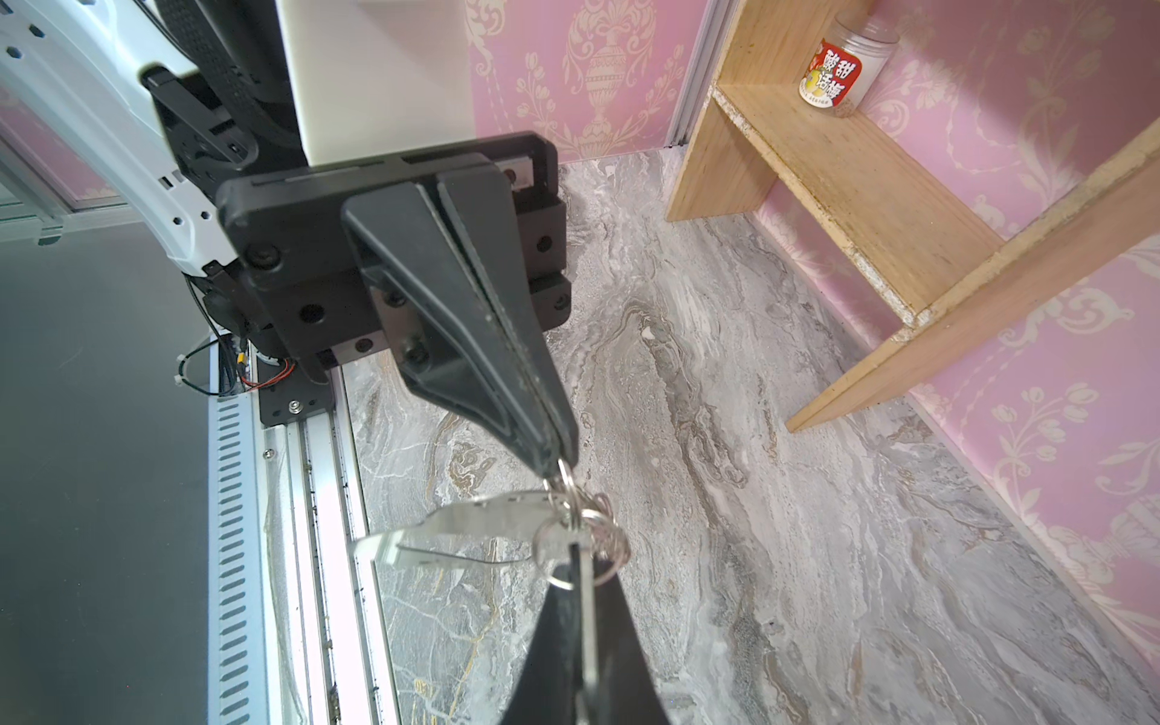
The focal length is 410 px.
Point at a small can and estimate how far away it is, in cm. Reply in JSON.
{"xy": [855, 49], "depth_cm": 49.4}
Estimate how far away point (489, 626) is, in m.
0.38
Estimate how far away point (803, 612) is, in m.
0.42
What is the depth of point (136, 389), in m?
0.44
